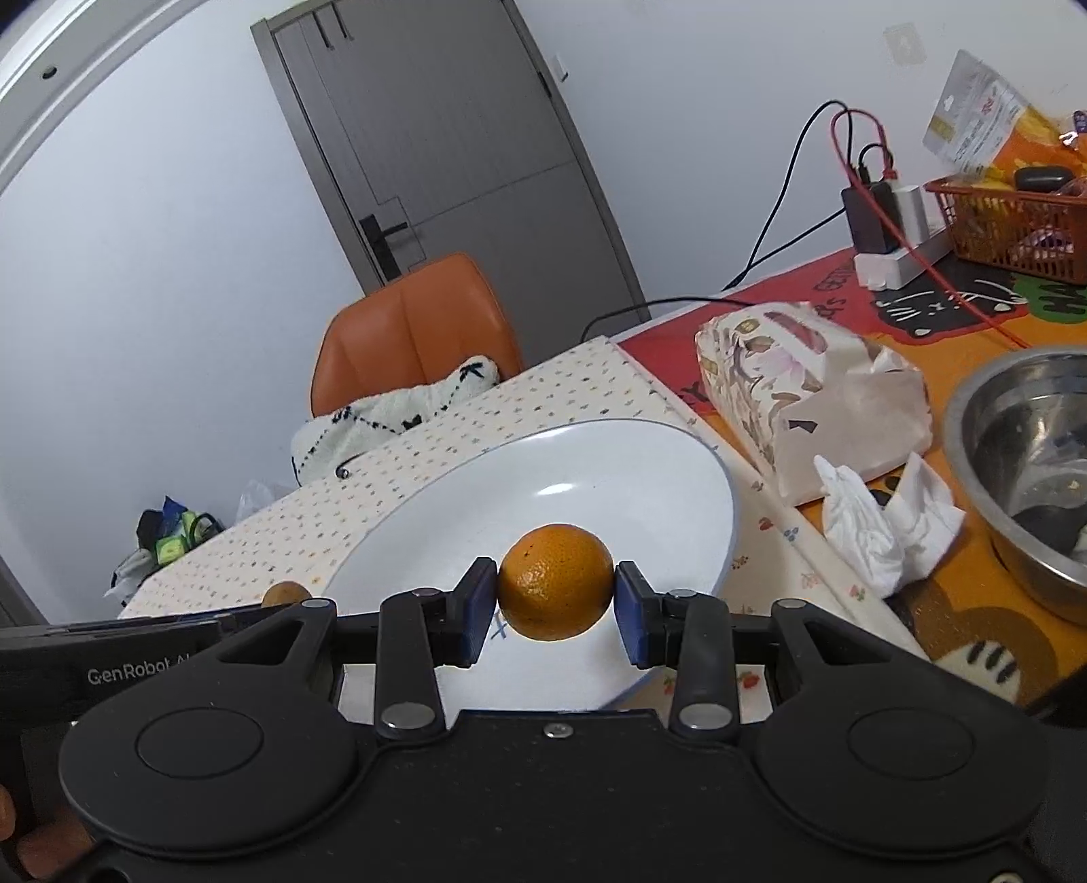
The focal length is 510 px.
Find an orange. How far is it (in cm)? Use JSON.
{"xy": [556, 581], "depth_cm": 13.0}
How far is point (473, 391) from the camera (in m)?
0.824
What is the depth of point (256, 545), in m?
0.453
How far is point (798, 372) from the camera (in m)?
0.205
